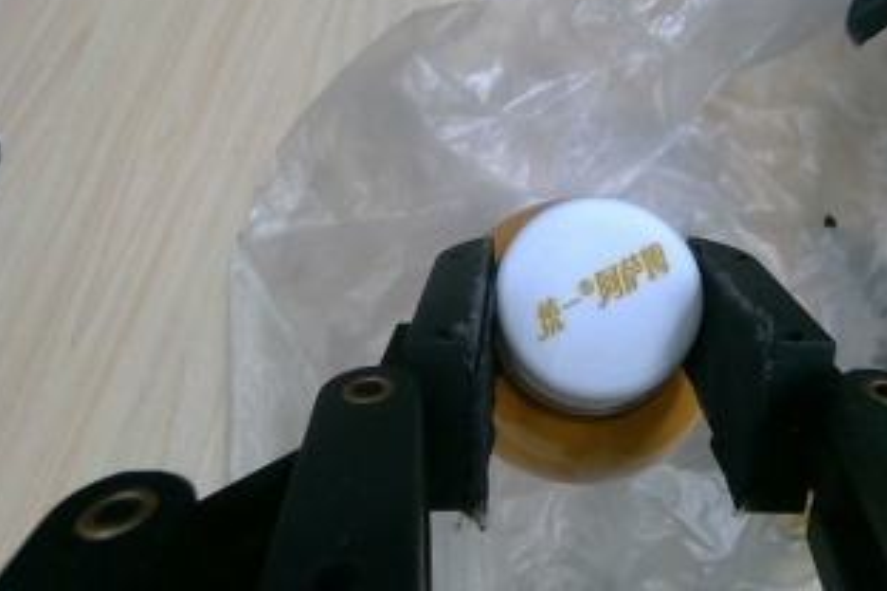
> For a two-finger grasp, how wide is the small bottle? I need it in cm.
Approx. 2.8 cm
